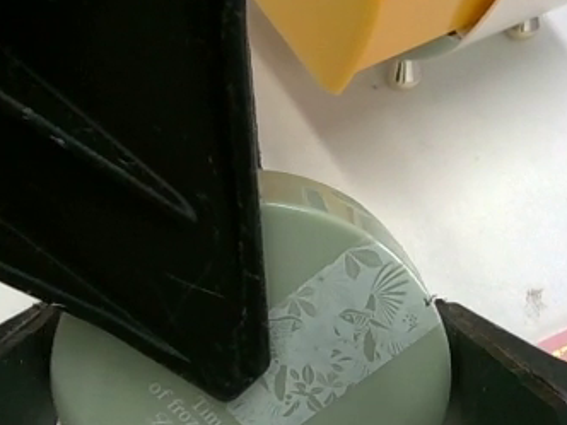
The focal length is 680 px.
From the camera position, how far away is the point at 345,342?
121mm

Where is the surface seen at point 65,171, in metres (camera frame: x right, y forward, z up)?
(-0.031, 0.095, 0.006)

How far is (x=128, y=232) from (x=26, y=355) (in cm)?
3.8

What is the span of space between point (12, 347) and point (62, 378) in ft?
0.05

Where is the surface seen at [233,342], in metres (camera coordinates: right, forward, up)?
(-0.009, 0.112, -0.022)

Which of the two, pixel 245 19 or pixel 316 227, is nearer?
pixel 245 19

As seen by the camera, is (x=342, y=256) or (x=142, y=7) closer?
(x=142, y=7)

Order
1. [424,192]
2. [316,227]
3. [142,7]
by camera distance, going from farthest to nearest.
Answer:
[424,192]
[316,227]
[142,7]

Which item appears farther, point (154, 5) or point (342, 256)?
point (342, 256)

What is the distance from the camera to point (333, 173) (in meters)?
0.48

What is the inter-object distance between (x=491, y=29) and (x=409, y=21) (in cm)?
10.5

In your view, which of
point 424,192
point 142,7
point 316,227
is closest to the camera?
point 142,7

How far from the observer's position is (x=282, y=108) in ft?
1.62

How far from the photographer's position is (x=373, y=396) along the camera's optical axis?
0.13 meters

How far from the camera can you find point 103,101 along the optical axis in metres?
0.09

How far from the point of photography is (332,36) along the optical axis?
0.36 metres

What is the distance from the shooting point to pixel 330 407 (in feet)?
0.41

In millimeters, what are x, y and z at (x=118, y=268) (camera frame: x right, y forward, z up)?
(-26, 103, -9)

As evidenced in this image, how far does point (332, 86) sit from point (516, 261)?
0.19 metres

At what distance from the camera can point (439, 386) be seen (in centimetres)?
12.7

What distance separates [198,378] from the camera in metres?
0.12

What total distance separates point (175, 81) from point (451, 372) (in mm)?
79
